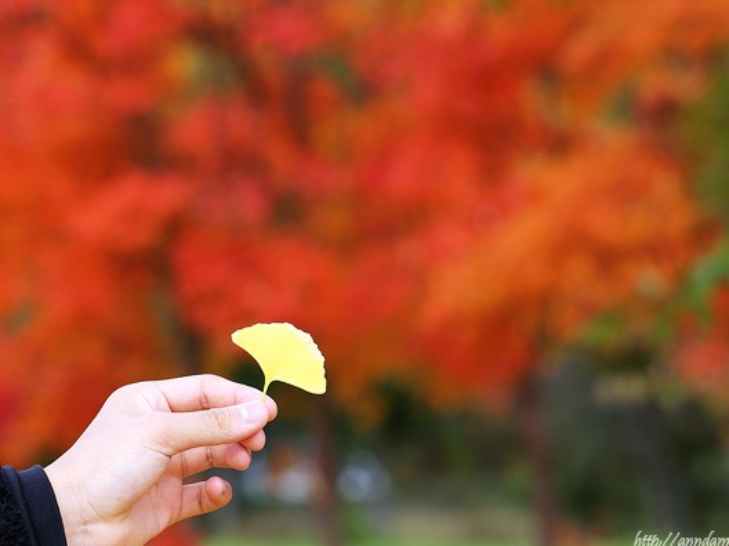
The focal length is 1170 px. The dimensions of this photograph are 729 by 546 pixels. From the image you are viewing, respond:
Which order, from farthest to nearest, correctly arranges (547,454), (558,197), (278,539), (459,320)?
(278,539)
(547,454)
(459,320)
(558,197)

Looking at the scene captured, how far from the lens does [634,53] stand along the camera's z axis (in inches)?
241

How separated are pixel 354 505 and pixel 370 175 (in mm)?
11721

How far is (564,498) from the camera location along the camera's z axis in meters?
15.3

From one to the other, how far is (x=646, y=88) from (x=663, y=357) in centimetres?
388

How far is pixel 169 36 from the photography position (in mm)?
7535

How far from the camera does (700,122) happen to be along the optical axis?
633 cm

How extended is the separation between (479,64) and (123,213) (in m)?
2.36

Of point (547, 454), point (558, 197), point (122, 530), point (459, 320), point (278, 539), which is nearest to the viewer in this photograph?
point (122, 530)

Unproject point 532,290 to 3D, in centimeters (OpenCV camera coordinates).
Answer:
(88, 9, 608)

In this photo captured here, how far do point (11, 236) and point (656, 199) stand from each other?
12.6 ft

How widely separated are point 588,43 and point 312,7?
94.7 inches

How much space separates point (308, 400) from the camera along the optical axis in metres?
10.7

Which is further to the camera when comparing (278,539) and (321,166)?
(278,539)

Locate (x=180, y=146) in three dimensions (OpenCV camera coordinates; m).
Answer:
(-1.15, -0.79, 7.31)

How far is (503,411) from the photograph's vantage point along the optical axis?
50.4ft

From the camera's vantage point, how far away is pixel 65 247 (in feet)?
23.1

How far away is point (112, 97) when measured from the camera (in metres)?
6.96

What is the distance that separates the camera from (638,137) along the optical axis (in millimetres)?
6690

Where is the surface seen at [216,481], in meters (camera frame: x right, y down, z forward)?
(-0.13, 0.19, 1.04)

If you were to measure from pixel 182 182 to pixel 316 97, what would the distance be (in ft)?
7.23

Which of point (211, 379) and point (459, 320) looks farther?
point (459, 320)

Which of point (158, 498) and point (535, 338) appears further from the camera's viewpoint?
point (535, 338)
